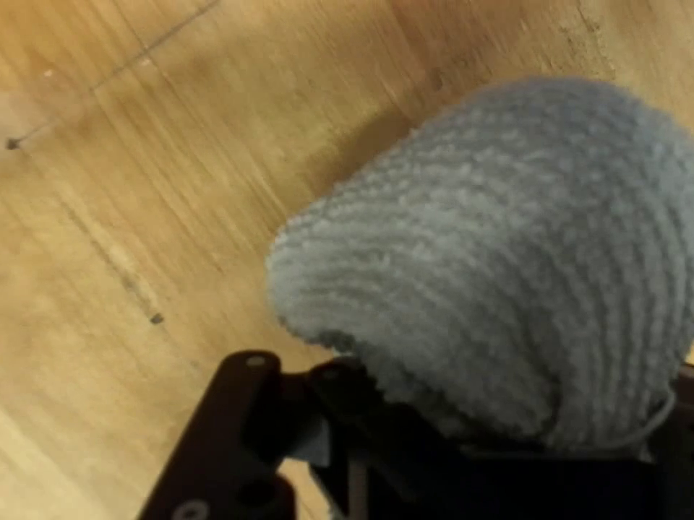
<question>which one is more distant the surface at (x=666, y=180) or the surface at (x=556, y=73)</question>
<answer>the surface at (x=556, y=73)</answer>
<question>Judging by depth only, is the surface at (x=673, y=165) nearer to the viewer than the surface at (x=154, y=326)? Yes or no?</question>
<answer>yes</answer>
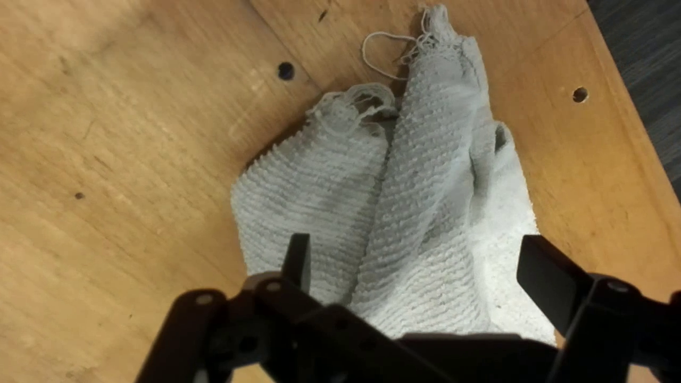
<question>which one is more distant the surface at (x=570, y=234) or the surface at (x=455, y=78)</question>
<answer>the surface at (x=570, y=234)</answer>
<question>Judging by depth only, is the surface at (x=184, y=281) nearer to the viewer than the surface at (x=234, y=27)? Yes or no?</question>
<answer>no</answer>
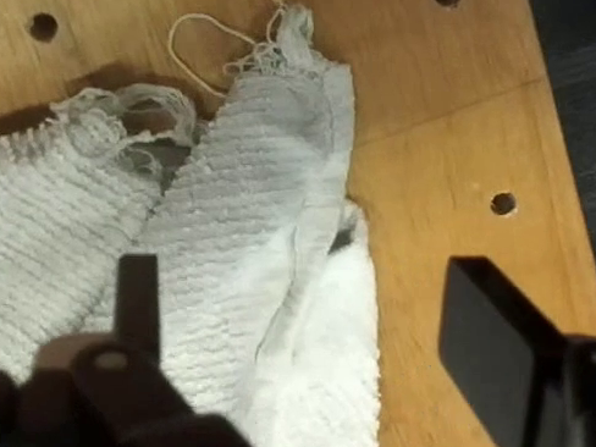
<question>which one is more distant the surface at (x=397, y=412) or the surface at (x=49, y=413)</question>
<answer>the surface at (x=397, y=412)</answer>
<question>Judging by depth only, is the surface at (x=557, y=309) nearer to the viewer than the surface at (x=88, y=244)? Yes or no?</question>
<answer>no</answer>
